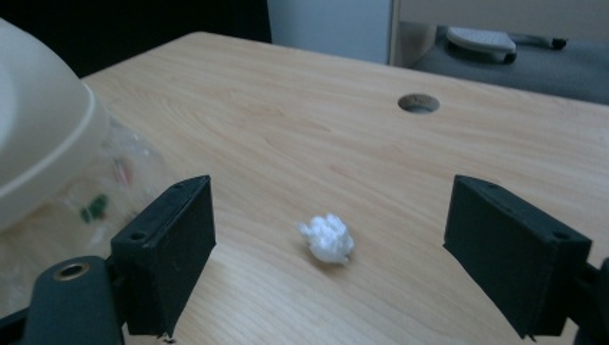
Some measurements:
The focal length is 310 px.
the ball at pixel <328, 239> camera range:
21.8 centimeters
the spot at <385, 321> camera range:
19.8 centimeters
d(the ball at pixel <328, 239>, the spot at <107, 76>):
55.0 centimeters
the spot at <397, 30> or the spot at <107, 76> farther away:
the spot at <397, 30>
